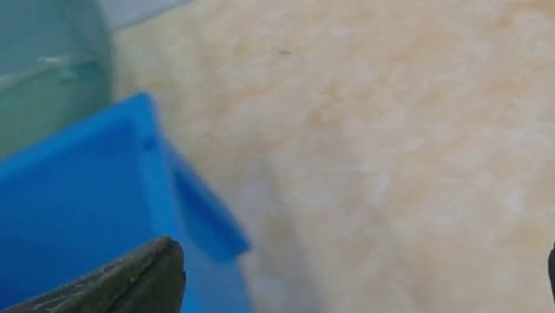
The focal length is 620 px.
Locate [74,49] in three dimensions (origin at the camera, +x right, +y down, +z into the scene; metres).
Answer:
(-0.164, -0.088, 0.550)

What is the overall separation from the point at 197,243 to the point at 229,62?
0.207 m

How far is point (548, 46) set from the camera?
391 millimetres

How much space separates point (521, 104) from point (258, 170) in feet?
0.581

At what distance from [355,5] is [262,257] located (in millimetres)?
215

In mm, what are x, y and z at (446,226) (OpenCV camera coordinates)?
(98, 40, 348)

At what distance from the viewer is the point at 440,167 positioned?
0.371 m

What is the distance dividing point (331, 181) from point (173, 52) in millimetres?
200

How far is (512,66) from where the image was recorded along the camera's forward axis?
0.393 meters

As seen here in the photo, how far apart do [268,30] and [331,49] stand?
62 mm

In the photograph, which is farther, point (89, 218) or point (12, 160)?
point (89, 218)

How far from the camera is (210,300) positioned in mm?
298

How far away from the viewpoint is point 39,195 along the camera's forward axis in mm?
348

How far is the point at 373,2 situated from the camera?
18.70 inches

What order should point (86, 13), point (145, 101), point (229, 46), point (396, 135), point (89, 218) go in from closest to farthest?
point (145, 101) → point (89, 218) → point (396, 135) → point (86, 13) → point (229, 46)

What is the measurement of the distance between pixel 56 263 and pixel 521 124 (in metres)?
0.290

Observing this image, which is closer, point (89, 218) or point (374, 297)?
point (374, 297)

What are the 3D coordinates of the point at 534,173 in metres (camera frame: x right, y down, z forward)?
(0.150, 0.010, 0.345)

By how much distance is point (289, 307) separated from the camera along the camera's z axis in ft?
1.174

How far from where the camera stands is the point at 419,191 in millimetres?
367

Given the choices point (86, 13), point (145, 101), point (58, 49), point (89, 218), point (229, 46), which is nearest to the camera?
point (145, 101)

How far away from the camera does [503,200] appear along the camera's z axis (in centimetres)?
34.2

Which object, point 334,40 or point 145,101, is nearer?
point 145,101
